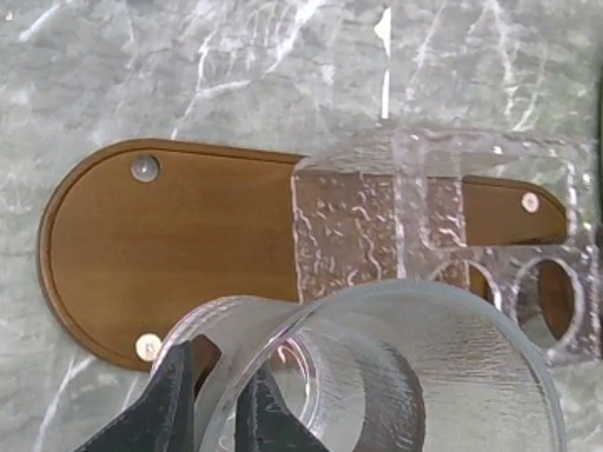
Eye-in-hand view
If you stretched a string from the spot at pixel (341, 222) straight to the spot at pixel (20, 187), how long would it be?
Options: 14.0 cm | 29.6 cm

14.0 cm

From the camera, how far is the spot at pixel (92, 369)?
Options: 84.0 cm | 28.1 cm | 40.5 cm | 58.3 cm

28.1 cm

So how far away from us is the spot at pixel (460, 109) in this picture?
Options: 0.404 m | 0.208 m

0.404 m

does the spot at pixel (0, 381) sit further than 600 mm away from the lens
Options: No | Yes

No

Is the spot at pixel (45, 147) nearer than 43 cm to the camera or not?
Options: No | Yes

Yes

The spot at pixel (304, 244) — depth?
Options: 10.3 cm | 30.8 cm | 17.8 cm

30.8 cm

